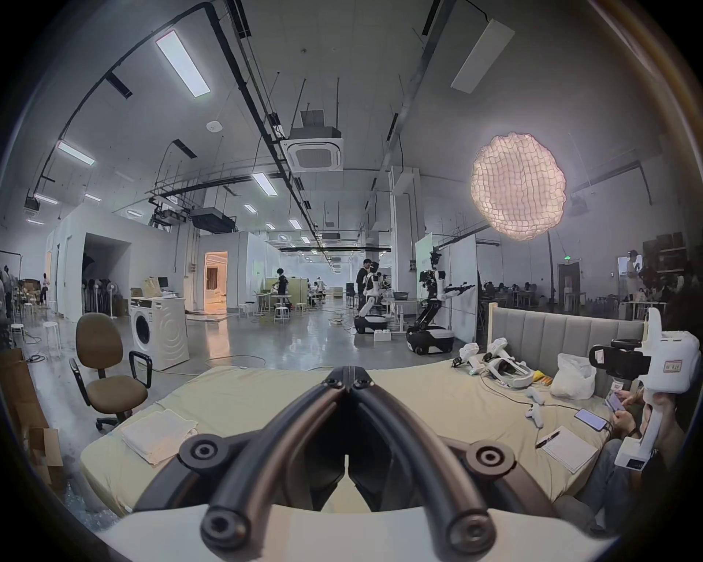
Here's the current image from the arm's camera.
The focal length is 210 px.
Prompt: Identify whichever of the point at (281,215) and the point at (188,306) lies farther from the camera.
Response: The point at (281,215)

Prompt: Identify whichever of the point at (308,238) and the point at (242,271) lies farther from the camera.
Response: The point at (308,238)

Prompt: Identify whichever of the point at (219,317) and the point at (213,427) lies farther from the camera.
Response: The point at (219,317)

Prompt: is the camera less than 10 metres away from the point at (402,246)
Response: Yes

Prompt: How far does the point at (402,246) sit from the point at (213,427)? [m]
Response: 6.32 metres

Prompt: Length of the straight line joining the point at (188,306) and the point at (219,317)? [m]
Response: 1.58 metres

